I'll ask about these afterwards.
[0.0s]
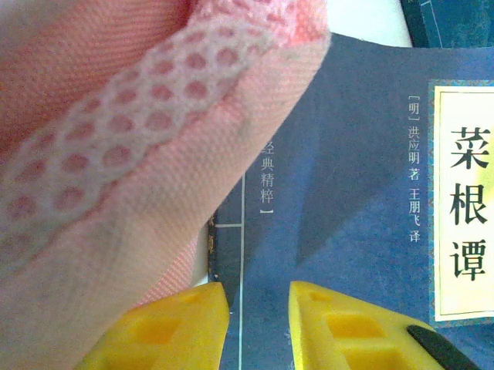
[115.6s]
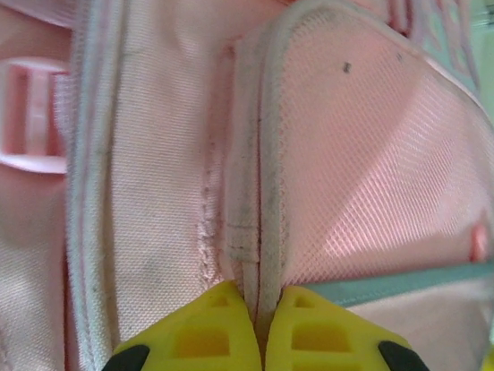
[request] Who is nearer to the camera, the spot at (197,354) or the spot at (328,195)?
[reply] The spot at (197,354)
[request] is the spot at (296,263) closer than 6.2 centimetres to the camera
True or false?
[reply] False
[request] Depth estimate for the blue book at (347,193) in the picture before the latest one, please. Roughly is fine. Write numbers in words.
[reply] Eleven centimetres
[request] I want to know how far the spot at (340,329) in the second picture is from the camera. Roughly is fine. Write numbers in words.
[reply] Seven centimetres
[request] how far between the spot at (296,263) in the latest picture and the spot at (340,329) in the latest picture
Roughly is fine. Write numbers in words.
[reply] Three centimetres
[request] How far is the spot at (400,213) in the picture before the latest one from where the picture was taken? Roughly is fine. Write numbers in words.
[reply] Eleven centimetres
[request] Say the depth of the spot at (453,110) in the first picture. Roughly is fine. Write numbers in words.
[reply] Eleven centimetres
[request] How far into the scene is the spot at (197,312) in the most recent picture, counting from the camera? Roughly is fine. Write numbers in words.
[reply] Eight centimetres
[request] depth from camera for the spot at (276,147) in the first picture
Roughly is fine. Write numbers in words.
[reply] Ten centimetres
